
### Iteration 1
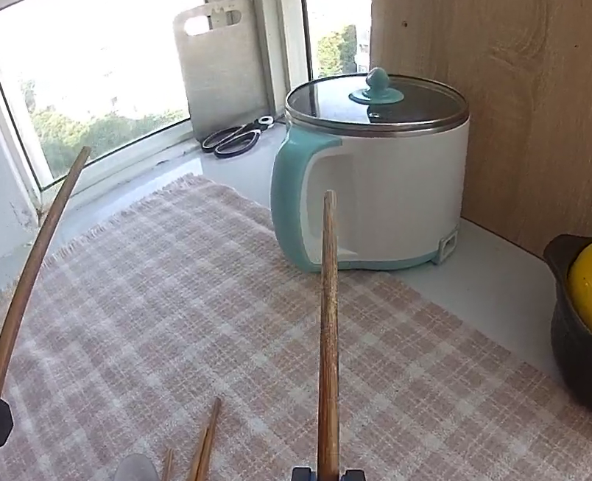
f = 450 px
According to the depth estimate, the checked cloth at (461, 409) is 295 millimeters from the camera.

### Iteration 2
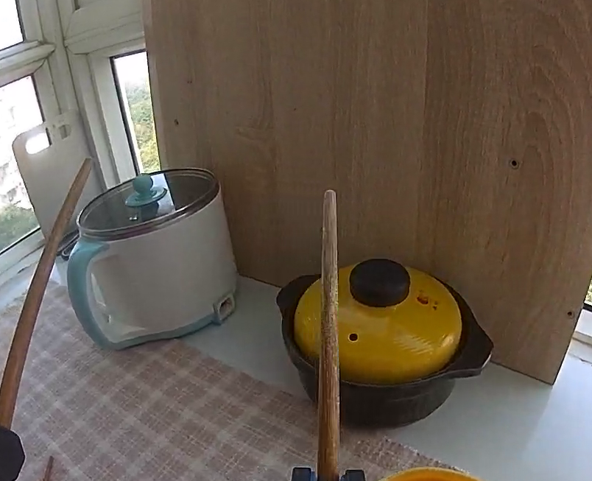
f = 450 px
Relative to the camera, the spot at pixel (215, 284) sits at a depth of 508 millimeters.
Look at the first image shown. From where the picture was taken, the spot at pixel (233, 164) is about 664 millimeters away.
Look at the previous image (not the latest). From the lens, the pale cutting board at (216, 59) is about 694 millimeters away.

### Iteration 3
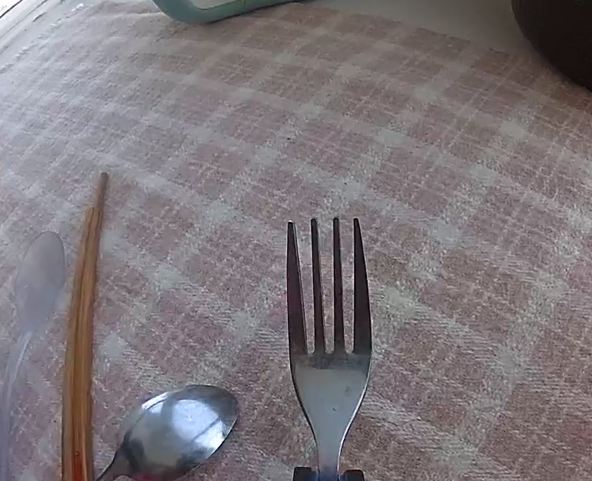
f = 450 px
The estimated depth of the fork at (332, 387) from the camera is 123 millimeters.
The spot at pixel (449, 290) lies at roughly 170 millimeters from the camera.
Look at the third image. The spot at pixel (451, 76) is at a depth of 241 millimeters.

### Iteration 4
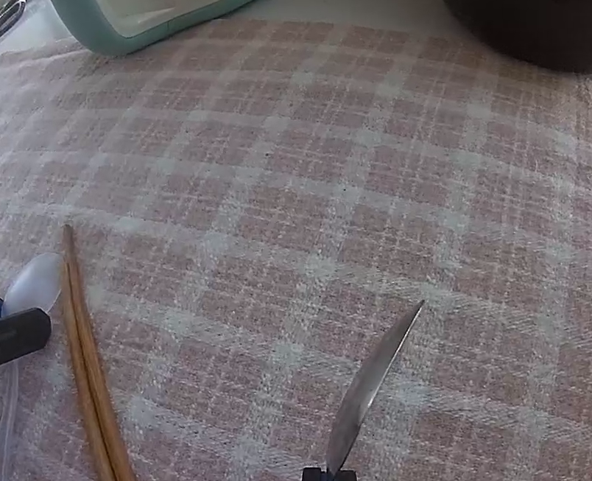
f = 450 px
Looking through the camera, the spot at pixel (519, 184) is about 197 millimeters away.
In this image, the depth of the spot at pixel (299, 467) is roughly 143 millimeters.
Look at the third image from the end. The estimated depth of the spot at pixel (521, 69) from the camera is 316 millimeters.

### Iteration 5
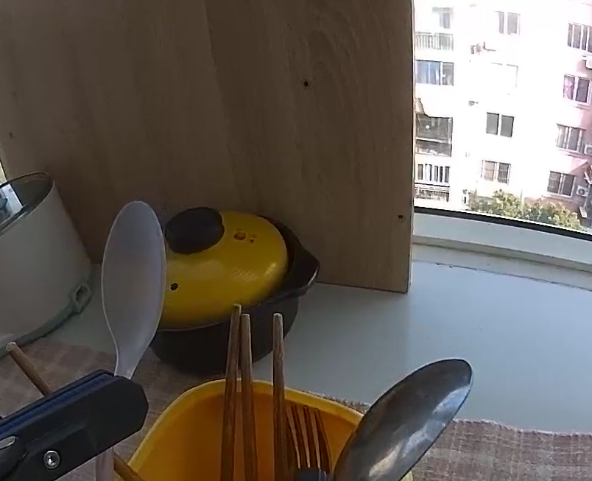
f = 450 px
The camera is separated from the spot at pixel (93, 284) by 542 millimeters.
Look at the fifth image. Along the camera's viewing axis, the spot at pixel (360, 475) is 92 millimeters out.
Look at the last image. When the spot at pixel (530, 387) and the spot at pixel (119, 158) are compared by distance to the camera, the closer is the spot at pixel (530, 387).
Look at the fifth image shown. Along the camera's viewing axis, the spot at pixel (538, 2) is 347 millimeters out.
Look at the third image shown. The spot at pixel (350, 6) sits 311 millimeters from the camera.
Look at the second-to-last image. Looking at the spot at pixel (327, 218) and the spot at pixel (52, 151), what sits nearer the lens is the spot at pixel (327, 218).
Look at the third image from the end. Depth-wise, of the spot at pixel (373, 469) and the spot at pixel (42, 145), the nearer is the spot at pixel (373, 469).
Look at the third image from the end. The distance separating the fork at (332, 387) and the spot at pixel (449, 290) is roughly 72 millimeters.
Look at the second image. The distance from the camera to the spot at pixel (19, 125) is 734 millimeters.
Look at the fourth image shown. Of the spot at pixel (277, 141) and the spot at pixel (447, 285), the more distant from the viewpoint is the spot at pixel (277, 141).
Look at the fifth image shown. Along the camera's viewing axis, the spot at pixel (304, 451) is 186 millimeters out.
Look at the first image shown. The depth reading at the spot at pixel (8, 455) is 299 millimeters.
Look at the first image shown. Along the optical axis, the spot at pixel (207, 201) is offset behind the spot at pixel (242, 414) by 261 millimeters.
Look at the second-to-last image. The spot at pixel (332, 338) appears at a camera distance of 168 millimeters.
